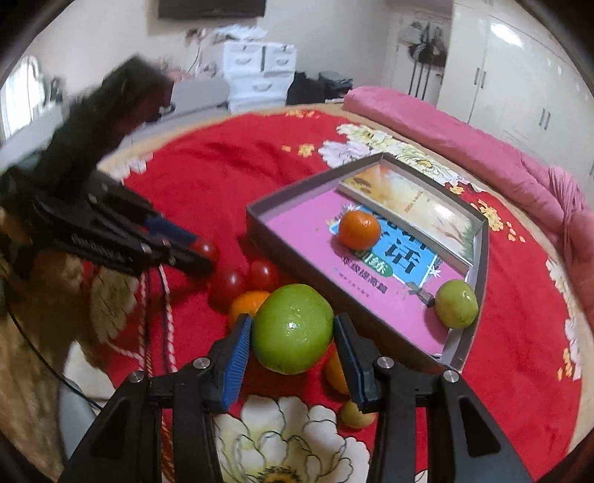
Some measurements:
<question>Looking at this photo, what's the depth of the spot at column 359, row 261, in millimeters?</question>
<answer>212 mm.</answer>
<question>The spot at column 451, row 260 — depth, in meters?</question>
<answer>0.22 m.</answer>
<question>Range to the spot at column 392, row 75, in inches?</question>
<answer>88 in.</answer>
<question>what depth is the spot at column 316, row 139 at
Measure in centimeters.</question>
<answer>40 cm.</answer>
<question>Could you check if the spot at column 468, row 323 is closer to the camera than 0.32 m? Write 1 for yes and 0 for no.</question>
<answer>1</answer>
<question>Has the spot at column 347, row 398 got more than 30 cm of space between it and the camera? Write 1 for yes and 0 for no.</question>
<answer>0</answer>
